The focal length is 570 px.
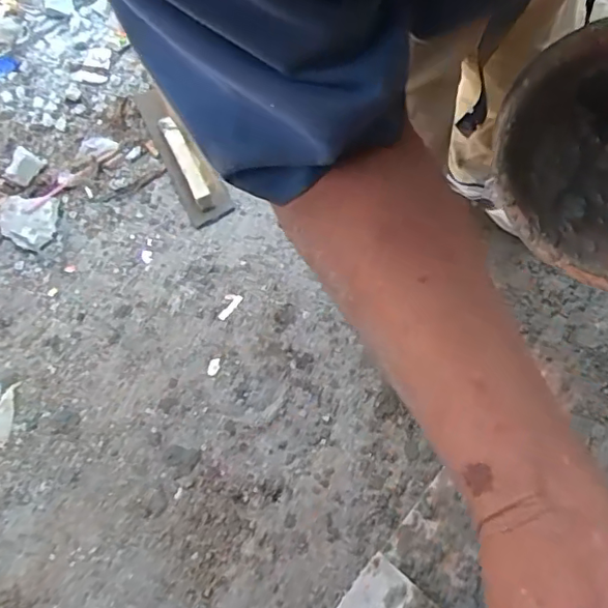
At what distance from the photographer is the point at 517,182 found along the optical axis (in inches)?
23.94

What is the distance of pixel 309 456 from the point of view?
3.690ft

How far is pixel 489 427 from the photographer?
18.6 cm

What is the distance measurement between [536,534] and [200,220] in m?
1.206

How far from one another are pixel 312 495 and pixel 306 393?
182 millimetres

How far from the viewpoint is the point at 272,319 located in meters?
1.216

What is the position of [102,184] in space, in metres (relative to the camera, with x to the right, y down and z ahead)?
(-0.456, -0.285, 1.373)

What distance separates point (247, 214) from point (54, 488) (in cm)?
63.2

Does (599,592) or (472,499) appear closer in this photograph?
(599,592)

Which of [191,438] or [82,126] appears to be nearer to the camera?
[191,438]

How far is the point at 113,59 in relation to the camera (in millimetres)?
1546

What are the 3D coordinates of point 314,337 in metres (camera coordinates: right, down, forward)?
(0.029, 0.059, 1.200)

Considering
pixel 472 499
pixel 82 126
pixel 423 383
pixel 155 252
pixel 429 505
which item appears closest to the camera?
pixel 472 499

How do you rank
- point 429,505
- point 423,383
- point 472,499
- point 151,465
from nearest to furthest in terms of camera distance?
point 472,499 < point 423,383 < point 429,505 < point 151,465

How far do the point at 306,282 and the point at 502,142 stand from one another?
27.48 inches

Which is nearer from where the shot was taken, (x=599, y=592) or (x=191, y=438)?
(x=599, y=592)

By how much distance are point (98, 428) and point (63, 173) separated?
593mm

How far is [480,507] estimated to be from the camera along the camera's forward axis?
0.187 metres

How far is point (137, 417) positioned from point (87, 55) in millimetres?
985

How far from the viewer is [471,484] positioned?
190mm

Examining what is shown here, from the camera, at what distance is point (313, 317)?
1.209 m

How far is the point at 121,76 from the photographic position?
1.513m

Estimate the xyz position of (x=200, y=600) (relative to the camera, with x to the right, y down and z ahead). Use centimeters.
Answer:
(-16.0, 48.1, 108.1)
